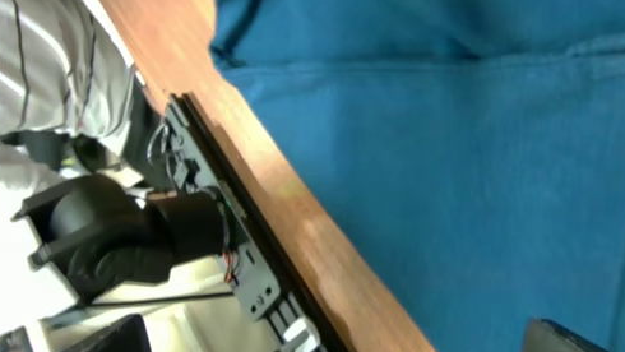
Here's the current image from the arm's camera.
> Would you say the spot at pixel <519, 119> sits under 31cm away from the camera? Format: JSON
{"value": true}
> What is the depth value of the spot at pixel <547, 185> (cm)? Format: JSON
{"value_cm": 20.9}
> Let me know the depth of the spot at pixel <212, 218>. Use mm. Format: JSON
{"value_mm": 377}
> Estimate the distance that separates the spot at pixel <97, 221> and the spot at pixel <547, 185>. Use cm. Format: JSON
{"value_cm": 28.8}
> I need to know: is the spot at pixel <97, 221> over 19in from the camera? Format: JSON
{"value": false}
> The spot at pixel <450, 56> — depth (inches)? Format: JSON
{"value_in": 9.4}
